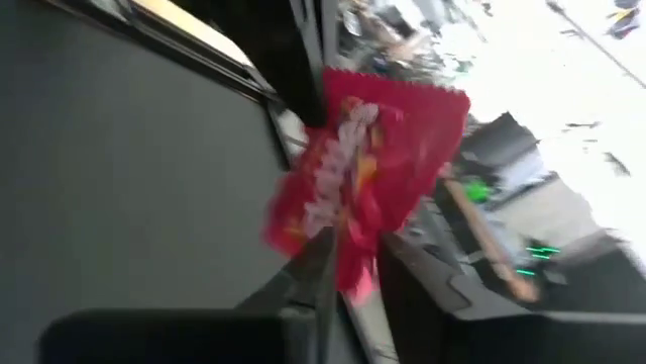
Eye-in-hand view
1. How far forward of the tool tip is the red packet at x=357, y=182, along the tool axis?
1.1cm
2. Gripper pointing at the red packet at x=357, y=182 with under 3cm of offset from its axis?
yes
